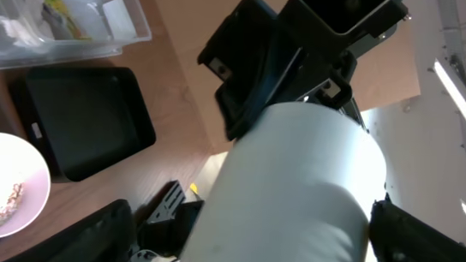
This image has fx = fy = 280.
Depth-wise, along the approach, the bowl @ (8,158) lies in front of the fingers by 22.1 cm.
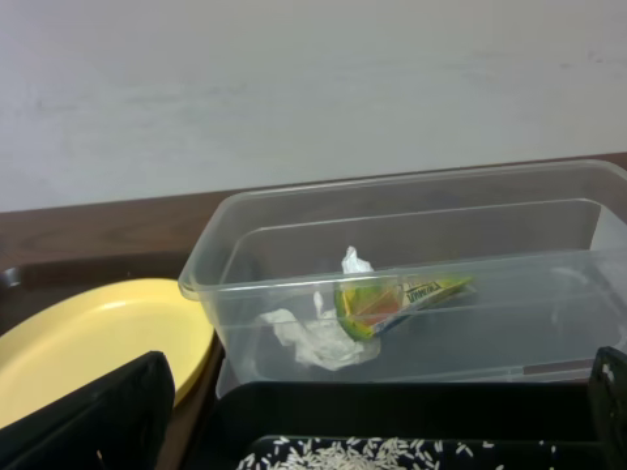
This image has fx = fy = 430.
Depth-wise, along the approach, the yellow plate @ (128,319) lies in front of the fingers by 24.1 cm.
